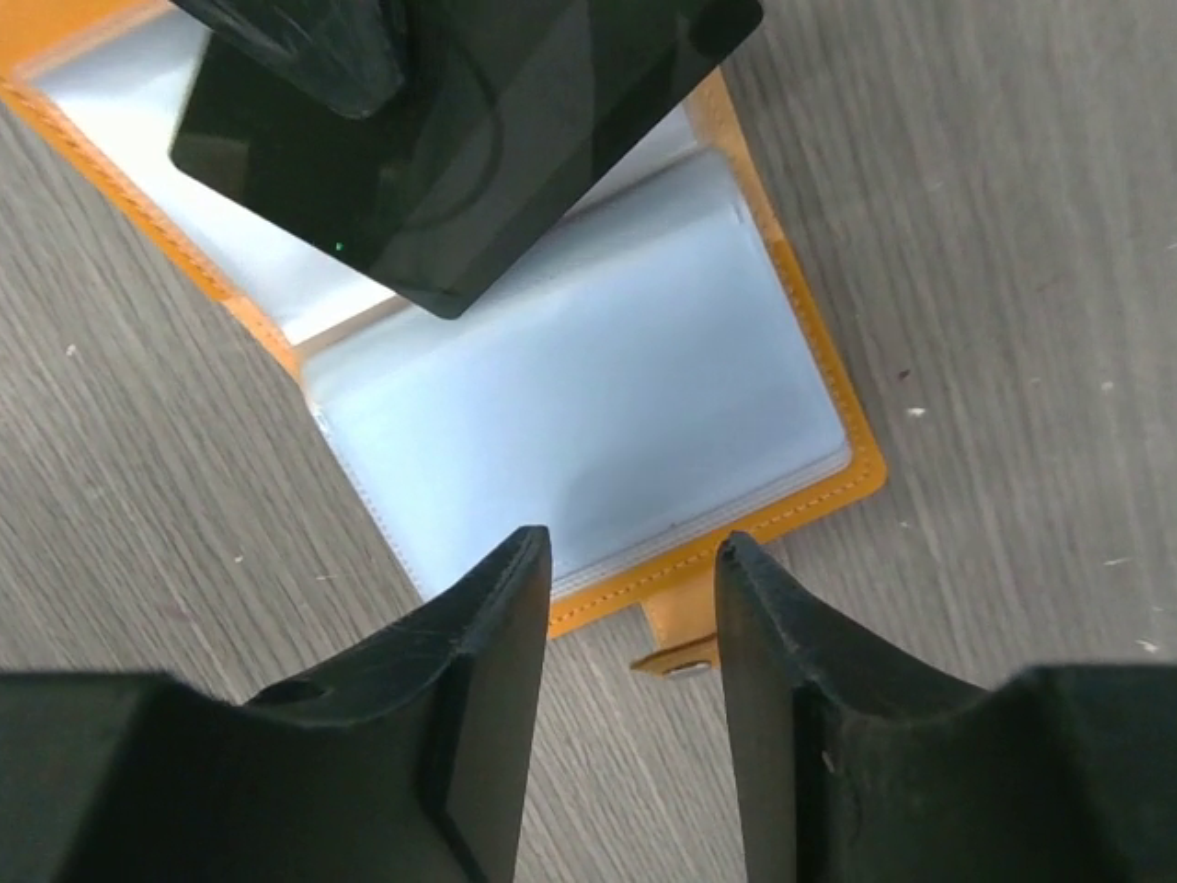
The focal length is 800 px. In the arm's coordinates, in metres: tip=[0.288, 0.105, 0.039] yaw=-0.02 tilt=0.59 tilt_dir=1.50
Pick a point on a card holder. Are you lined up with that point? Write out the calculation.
Card holder: at (628, 412)
Where the gripper would land: (625, 519)
Offset right in the image ≈ 0.001 m
Offset up in the image ≈ 0.023 m
Image right, in the arm's axes = (cos(yaw), sin(yaw)) = (cos(-0.02), sin(-0.02)) = (1.000, -0.020)
Image up, in the arm's axes = (-sin(yaw), cos(yaw)) = (0.020, 1.000)
Move = offset right · image right + offset up · image up = 0.001 · (1.000, -0.020) + 0.023 · (0.020, 1.000) = (0.001, 0.023) m
Target = tip + move = (0.288, 0.105) + (0.001, 0.023) = (0.289, 0.128) m
Length of the move = √(0.001² + 0.023²) = 0.023 m
Lined up (within 0.02 m)? 0.023 ≥ 0.02, so no
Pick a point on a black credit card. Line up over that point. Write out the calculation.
Black credit card: at (422, 192)
Where the gripper would land: (625, 519)
Offset right in the image ≈ -0.030 m
Offset up in the image ≈ 0.063 m
Image right, in the arm's axes = (cos(yaw), sin(yaw)) = (cos(-0.02), sin(-0.02)) = (1.000, -0.020)
Image up, in the arm's axes = (-sin(yaw), cos(yaw)) = (0.020, 1.000)
Move = offset right · image right + offset up · image up = -0.030 · (1.000, -0.020) + 0.063 · (0.020, 1.000) = (-0.029, 0.064) m
Target = tip + move = (0.288, 0.105) + (-0.029, 0.064) = (0.259, 0.169) m
Length of the move = √((-0.029)² + 0.064²) = 0.070 m
Lined up already (within 0.02 m)? 0.070 ≥ 0.02, so no
